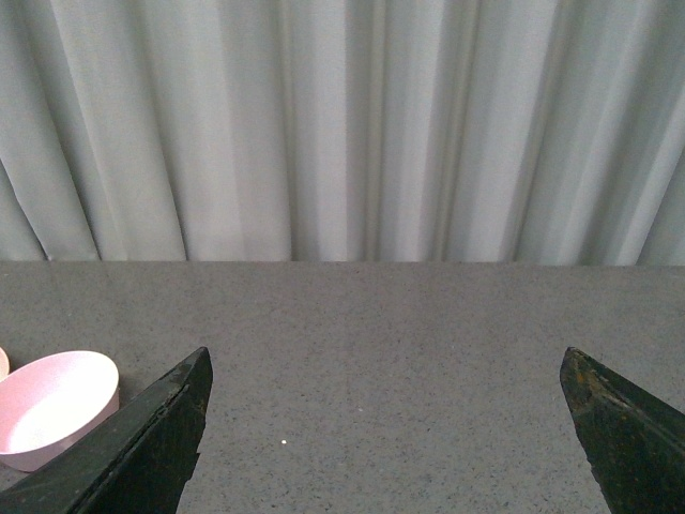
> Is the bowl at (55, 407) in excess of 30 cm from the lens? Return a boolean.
True
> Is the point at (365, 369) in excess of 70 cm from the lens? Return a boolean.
False
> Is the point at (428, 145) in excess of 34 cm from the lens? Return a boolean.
True
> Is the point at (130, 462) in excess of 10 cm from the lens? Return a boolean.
False
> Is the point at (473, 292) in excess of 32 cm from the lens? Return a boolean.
True
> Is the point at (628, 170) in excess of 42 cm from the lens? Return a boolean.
True
